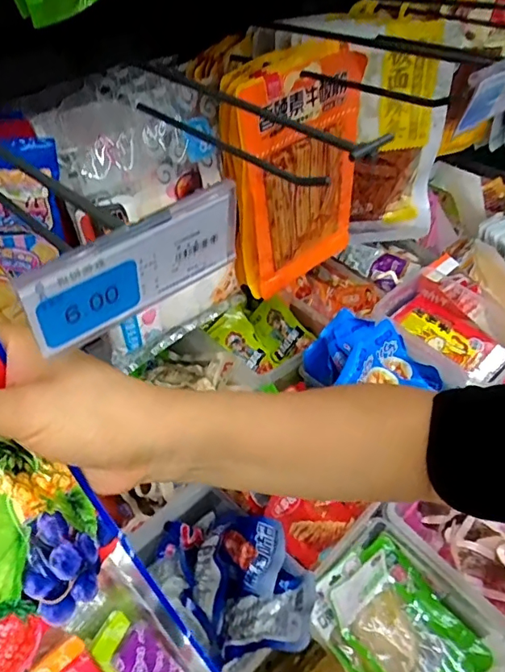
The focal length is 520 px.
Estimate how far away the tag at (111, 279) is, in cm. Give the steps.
Endpoints: (27, 321), (235, 220)
Actual size ~ 9.7 cm
Size in pixels = sqrt((235 - 27)**2 + (321 - 220)**2) = 231 px
Depth = focal length * actual size / size in pixels = 520 * 9.7 / 231 = 21.8 cm
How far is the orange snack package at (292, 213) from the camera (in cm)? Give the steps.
Endpoints: (294, 46), (268, 299)
Actual size ~ 27.2 cm
Size in pixels = sqrt((294 - 268)**2 + (299 - 46)**2) = 254 px
Depth = focal length * actual size / size in pixels = 520 * 27.2 / 254 = 55.7 cm
